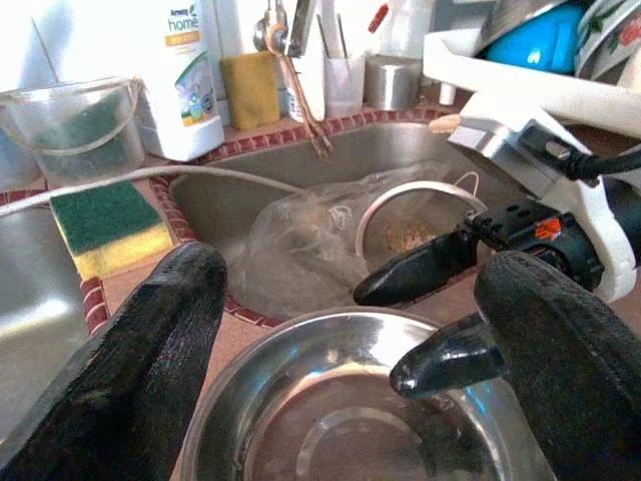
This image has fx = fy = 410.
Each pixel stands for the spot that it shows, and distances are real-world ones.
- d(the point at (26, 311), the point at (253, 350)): 38.4 centimeters.
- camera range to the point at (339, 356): 21.5 centimeters.
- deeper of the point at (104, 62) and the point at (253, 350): The point at (104, 62).
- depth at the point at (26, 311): 44.2 centimeters.
